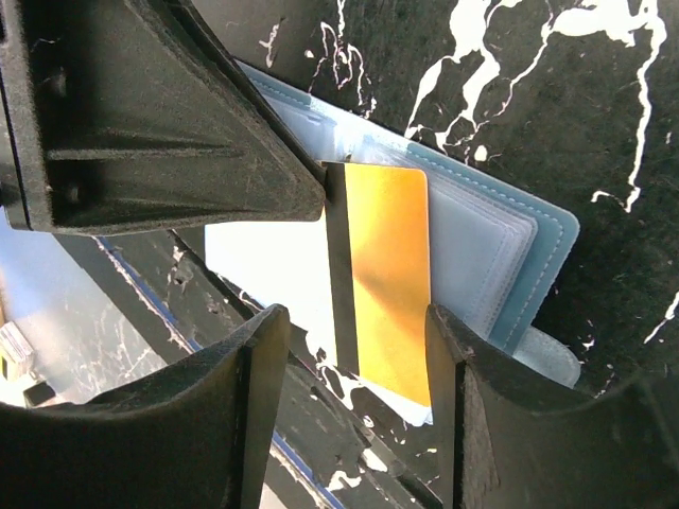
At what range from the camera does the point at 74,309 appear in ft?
1.508

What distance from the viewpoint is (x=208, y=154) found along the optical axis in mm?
135

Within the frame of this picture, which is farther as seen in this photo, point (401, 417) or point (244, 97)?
point (401, 417)

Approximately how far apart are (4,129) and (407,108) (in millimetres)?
105

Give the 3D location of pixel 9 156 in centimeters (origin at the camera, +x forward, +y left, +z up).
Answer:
(11.3, 7.7, 2.3)

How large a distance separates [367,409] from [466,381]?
0.470 ft

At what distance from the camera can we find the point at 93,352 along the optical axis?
47.5 cm

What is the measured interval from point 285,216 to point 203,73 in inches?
2.02

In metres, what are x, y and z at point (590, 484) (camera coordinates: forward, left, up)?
(0.041, -0.024, -0.022)

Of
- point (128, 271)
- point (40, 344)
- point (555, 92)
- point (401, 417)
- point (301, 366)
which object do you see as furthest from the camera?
point (40, 344)

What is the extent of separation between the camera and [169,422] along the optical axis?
6.4 cm

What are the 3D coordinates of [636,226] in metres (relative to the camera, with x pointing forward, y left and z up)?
(0.113, -0.078, 0.007)

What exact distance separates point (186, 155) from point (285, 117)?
5.1cm

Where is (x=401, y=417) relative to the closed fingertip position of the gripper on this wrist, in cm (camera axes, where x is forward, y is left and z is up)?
(5.4, -2.3, -5.4)

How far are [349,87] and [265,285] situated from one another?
101mm

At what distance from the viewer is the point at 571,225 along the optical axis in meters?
0.123

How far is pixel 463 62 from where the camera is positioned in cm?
12.8

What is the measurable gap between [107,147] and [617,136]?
5.11 inches

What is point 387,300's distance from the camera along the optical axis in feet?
0.545

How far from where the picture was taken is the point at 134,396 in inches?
3.06

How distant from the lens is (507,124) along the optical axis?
12.6 centimetres

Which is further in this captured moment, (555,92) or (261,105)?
(261,105)

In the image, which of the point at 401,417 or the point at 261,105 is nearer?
the point at 261,105

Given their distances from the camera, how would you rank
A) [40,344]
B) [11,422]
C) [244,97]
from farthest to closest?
[40,344] → [244,97] → [11,422]

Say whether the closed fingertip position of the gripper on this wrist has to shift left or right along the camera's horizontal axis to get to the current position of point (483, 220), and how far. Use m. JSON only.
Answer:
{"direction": "right", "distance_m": 0.038}

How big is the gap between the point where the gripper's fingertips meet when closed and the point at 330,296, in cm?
3.9

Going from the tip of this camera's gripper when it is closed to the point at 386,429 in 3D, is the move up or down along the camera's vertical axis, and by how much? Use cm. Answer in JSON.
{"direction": "down", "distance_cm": 6.3}
